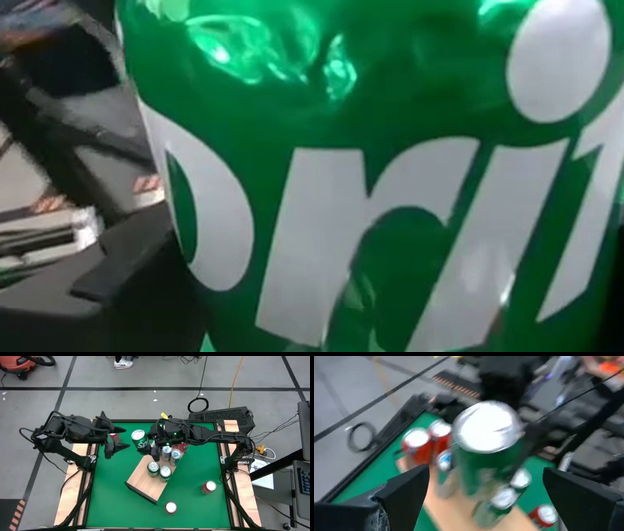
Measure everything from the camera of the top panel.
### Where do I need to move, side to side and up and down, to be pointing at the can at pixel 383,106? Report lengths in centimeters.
left 0.6 cm / up 3.7 cm

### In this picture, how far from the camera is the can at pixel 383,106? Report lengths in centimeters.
5.2 cm

